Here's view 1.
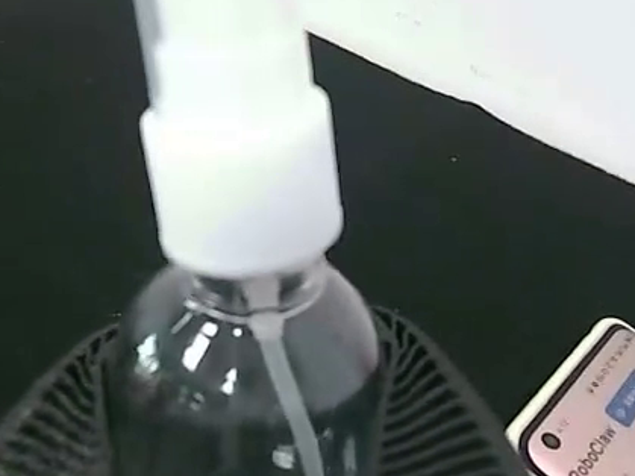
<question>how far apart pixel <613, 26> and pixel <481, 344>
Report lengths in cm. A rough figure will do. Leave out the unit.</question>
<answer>20</answer>
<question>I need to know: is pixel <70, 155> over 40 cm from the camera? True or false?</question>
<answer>false</answer>
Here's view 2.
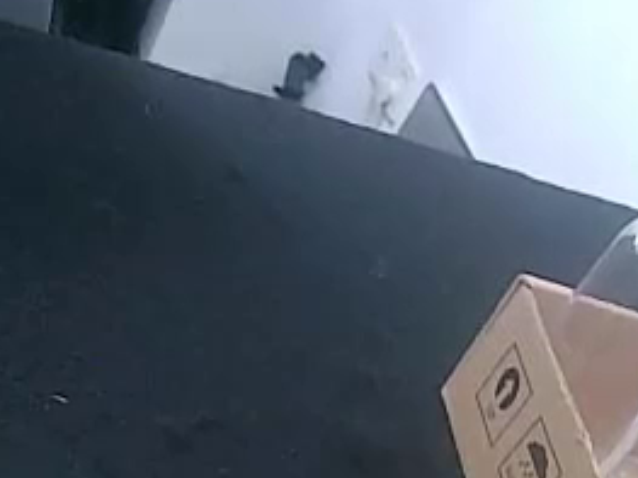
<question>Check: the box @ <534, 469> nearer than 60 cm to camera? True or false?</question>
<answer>true</answer>
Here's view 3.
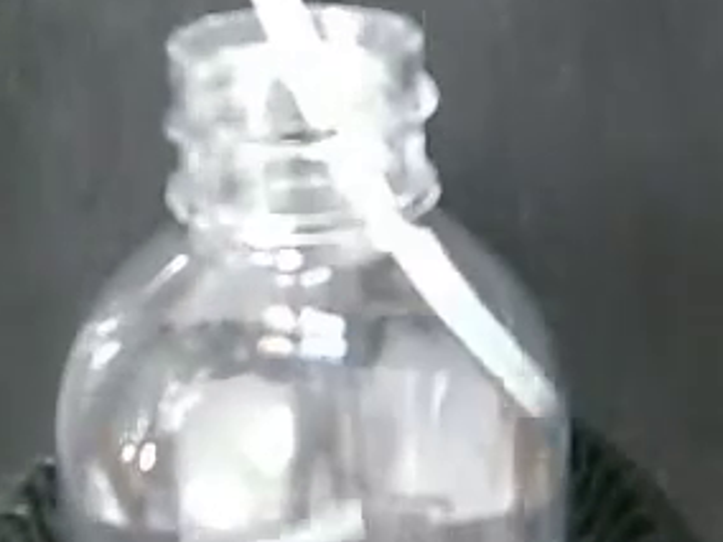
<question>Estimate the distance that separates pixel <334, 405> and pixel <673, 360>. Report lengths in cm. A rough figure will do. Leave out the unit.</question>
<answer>7</answer>
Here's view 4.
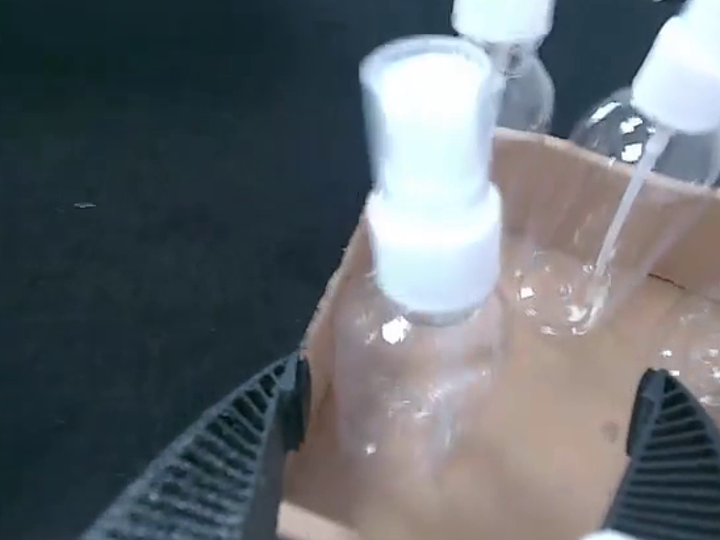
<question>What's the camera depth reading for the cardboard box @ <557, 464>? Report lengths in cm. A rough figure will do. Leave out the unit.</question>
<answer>20</answer>
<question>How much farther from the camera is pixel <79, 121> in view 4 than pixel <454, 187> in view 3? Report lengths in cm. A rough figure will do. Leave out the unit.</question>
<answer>12</answer>
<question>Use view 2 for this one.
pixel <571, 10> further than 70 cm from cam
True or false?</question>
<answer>true</answer>
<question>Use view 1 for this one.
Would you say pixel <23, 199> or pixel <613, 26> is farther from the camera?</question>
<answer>pixel <613, 26></answer>
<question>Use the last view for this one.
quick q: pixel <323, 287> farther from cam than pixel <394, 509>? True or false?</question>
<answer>true</answer>
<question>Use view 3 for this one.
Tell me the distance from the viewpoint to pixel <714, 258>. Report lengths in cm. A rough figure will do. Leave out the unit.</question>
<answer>15</answer>
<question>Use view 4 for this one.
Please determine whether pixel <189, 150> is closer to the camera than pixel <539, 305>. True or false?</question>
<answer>false</answer>
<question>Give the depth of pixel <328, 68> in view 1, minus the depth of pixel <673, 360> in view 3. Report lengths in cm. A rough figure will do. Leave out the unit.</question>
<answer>23</answer>
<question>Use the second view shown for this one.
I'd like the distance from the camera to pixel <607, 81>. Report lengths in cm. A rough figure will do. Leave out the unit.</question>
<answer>124</answer>
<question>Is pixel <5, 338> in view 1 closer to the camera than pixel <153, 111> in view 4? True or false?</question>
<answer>true</answer>
